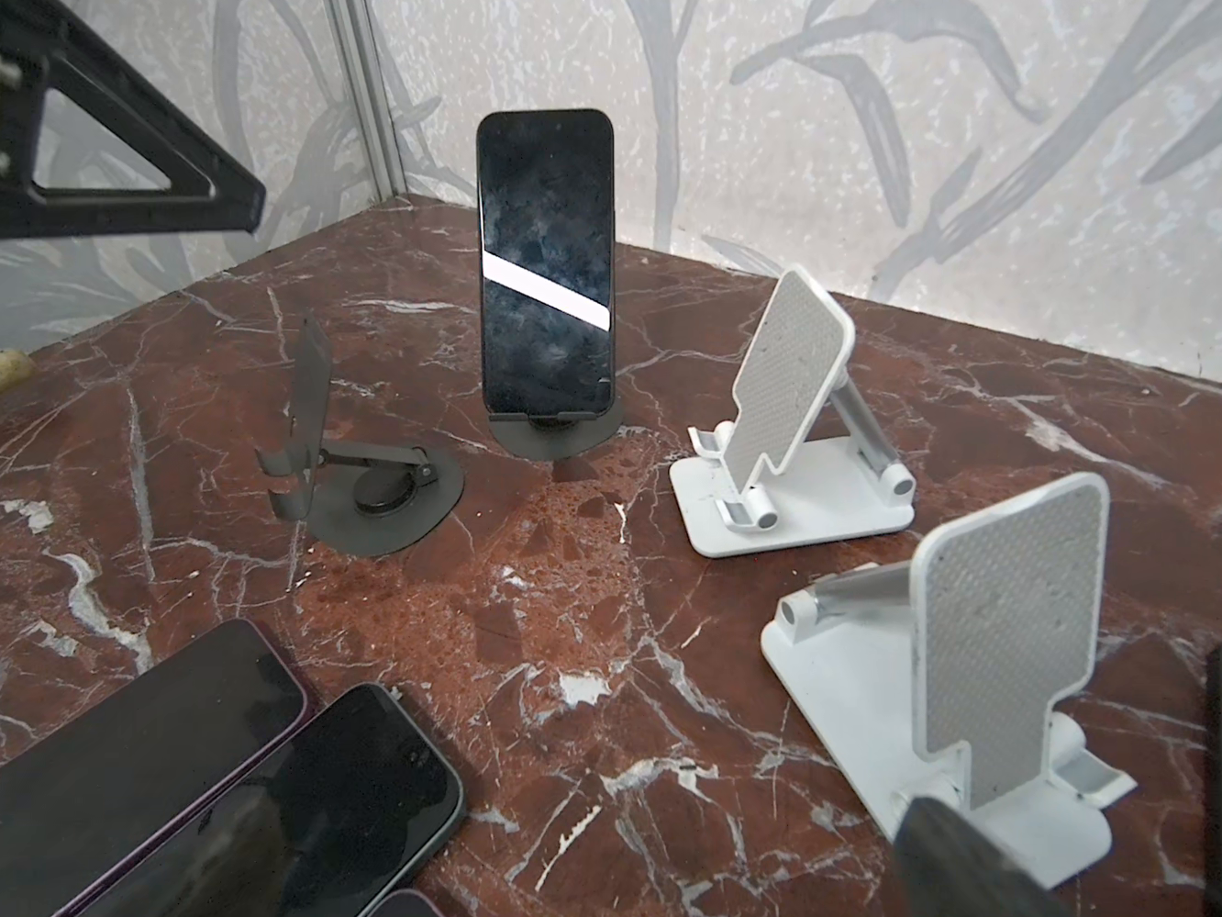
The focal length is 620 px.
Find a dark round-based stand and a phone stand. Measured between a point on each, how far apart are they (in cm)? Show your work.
Dark round-based stand: at (545, 441), depth ≈ 37.4 cm
Phone stand: at (808, 475), depth ≈ 32.1 cm
Gap in the image plane ≈ 14.1 cm
Depth gap = 37.4 − 32.1 = 5.3 cm
Distance = √(gap in the image plane² + depth gap²) = √(14.1² + 5.3²) = 15.1 cm
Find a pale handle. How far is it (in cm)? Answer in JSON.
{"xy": [7, 368], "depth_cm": 43.1}
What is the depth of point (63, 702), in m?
0.27
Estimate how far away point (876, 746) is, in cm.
22.2
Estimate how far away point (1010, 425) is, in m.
0.35
